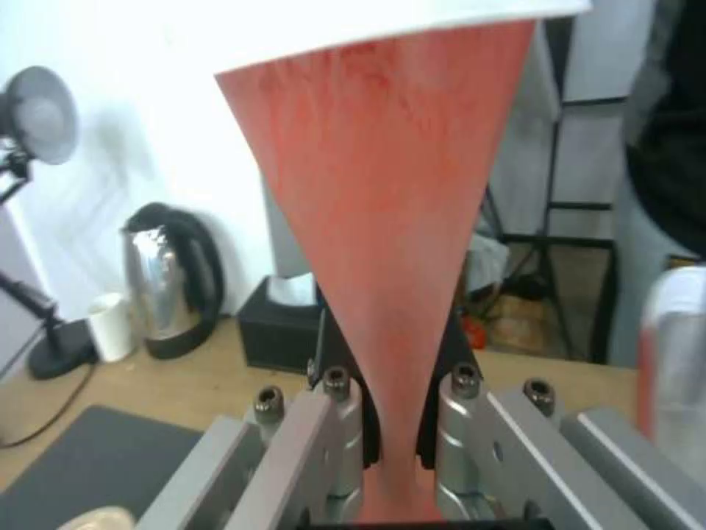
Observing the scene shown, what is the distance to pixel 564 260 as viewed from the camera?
2.357 m

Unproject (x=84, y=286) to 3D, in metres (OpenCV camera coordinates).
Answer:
(-0.785, 0.046, 1.025)

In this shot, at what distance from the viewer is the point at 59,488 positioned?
1.832ft

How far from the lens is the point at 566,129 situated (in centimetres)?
236.3

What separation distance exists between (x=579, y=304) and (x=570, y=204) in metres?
0.739

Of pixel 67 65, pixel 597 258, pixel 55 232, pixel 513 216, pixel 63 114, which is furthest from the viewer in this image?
pixel 513 216

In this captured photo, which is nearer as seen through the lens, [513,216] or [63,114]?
[63,114]

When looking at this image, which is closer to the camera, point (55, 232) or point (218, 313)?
point (218, 313)

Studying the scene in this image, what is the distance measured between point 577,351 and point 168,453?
181.8cm

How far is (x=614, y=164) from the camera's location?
7.665 ft

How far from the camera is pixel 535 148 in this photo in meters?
2.516

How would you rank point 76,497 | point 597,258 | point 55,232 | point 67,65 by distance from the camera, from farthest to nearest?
point 597,258 > point 55,232 > point 67,65 > point 76,497

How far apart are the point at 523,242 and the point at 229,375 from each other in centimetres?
239.0

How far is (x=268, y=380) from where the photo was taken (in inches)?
27.05

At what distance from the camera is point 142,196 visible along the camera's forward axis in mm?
828

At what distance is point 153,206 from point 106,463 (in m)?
0.377

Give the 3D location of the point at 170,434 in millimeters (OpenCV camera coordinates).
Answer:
(-321, 221, 616)

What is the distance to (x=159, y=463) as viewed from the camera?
0.574 metres

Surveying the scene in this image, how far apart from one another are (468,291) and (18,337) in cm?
180.7

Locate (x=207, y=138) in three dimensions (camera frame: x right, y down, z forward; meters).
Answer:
(-0.297, -0.193, 0.714)

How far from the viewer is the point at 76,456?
1.973 feet

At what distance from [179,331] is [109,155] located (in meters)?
0.358
